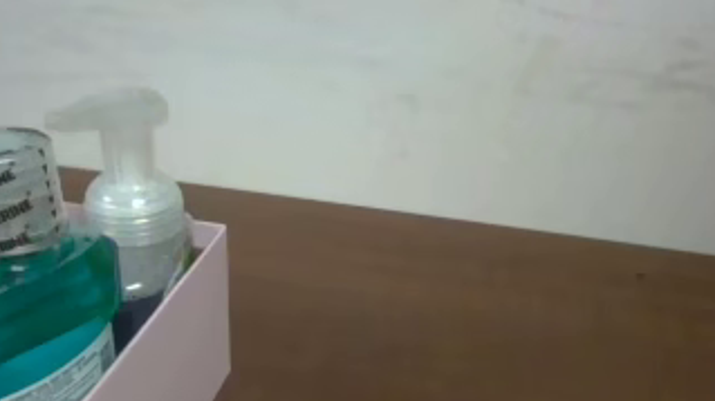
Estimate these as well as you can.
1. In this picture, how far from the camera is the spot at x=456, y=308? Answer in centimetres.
approx. 49.4 cm
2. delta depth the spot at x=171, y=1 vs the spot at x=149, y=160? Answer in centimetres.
approx. 30.0 cm
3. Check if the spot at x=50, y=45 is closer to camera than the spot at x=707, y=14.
nope
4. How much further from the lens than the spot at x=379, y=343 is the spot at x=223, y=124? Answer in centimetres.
approx. 20.3 cm
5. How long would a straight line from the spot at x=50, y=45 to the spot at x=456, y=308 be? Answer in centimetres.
approx. 42.9 cm
